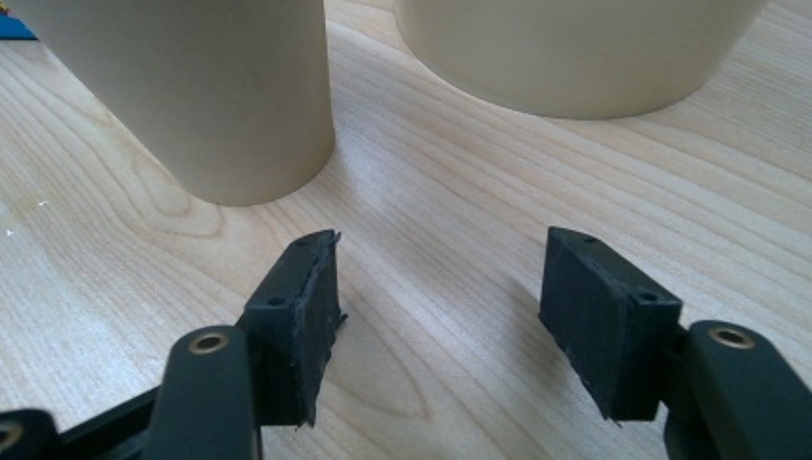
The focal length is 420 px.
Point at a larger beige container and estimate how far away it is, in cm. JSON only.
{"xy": [560, 58], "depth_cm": 12.7}
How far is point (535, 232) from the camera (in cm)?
12.1
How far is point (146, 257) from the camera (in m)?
0.117
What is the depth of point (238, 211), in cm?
12.5
